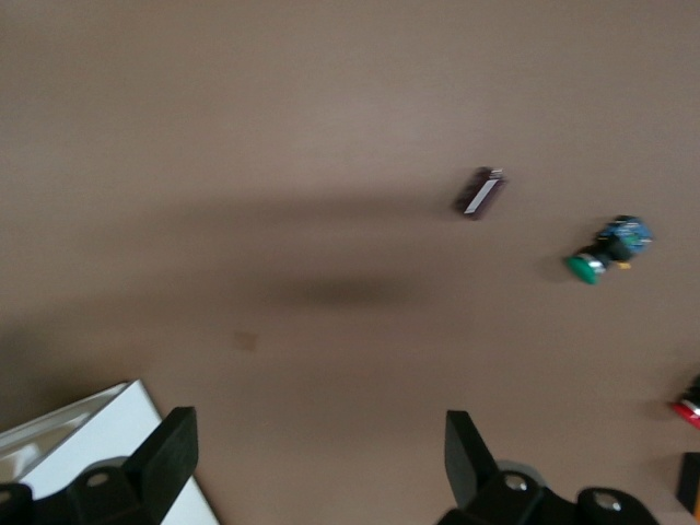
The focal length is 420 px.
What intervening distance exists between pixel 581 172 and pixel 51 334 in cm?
64.6

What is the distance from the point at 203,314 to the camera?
19.81 inches

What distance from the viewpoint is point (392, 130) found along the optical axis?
1.464ft

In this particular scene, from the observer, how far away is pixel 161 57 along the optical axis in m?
0.438

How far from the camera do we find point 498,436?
52.7 cm

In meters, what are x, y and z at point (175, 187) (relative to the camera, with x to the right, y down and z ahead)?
(-0.197, -0.085, 0.469)

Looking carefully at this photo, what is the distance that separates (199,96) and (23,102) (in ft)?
0.638

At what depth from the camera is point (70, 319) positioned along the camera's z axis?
0.512 m

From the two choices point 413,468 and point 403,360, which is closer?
point 403,360

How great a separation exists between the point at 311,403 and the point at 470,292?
237 mm

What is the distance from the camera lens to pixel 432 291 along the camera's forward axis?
0.486 meters

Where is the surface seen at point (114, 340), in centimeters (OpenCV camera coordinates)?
(-29.3, 9.4, 51.6)

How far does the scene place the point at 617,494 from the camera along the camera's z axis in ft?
0.317

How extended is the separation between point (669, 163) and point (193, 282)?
54.0cm

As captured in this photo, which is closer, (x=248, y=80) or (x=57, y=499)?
(x=57, y=499)

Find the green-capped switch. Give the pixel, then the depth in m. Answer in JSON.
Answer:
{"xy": [608, 248], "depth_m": 0.444}

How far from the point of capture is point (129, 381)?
528mm

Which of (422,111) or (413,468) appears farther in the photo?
(413,468)

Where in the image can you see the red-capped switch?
(689, 409)
